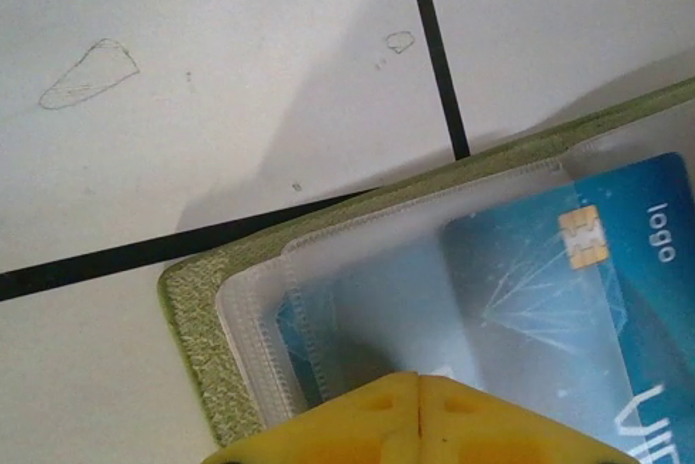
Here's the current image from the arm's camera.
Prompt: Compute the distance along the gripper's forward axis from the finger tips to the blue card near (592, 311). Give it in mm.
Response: Along where the gripper points, the separation between its tips and the blue card near (592, 311) is 18 millimetres.

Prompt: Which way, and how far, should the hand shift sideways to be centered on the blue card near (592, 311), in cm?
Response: Centering the tool tip on the blue card near (592, 311) calls for a sideways translation of 3.4 centimetres right.

